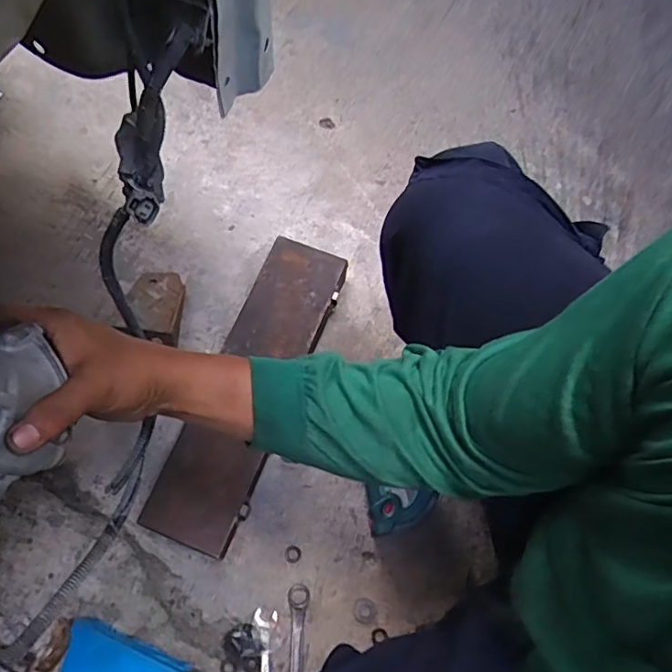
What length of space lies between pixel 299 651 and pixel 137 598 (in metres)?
0.199

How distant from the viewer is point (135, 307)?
80.2cm

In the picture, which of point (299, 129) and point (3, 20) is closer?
point (3, 20)

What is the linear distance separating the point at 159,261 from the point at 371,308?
0.338 meters

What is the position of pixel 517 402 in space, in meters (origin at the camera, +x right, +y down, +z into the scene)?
(0.104, 0.038, 0.330)

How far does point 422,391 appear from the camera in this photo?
15.97 inches

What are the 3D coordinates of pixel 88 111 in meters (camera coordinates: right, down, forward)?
(-0.443, -0.401, 0.969)

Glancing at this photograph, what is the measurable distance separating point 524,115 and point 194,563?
36.08 inches

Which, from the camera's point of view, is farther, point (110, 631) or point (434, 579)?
point (434, 579)

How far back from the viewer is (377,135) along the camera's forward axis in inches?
39.56

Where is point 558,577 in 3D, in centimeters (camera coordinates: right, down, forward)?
(14.7, 16.0, 38.2)

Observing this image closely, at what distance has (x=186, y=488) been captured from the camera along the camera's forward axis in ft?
2.241

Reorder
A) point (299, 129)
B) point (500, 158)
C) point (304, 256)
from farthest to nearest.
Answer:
point (299, 129) → point (304, 256) → point (500, 158)

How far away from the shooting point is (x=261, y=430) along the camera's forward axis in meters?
0.411

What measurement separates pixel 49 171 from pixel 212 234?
0.320m

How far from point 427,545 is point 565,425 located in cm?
45.8

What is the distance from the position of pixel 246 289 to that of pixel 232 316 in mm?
50

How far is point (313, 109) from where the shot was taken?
1021 mm

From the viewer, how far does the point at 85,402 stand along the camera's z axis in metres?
0.340

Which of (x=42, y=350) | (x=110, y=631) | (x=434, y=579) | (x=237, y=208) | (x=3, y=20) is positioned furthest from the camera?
(x=237, y=208)

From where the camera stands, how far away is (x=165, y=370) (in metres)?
0.383

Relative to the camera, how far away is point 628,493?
0.274m
